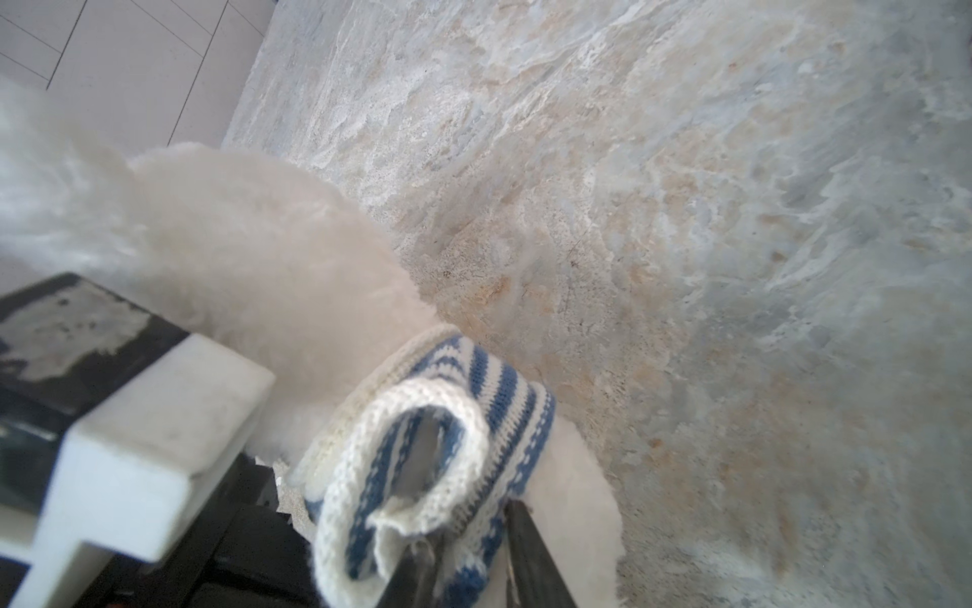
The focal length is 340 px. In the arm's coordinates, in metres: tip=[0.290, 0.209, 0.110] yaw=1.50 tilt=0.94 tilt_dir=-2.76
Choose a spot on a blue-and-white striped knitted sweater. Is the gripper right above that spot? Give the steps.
Blue-and-white striped knitted sweater: at (514, 419)
Where the gripper would land: (562, 493)
Gap right in the image ≈ 0.016 m, after correcting for the viewing angle (in raw pixels, the point is left of the landing spot)
Gap up in the image ≈ 0.025 m
Image right, in the arm's axes = (cos(yaw), sin(yaw)) = (cos(1.50), sin(1.50)) = (0.071, 0.997)
Image up, in the arm's axes = (-sin(yaw), cos(yaw)) = (-0.997, 0.071)
Move = gap right × image right + gap up × image up = 0.016 × (0.071, 0.997) + 0.025 × (-0.997, 0.071) = (-0.024, 0.018) m
Goal = tip + move = (0.290, 0.209) + (-0.024, 0.018) = (0.266, 0.227) m
Distance to move = √((-0.024)² + 0.018²) = 0.030 m
Lined up (within 0.02 m)? 0.030 ≥ 0.02, so no
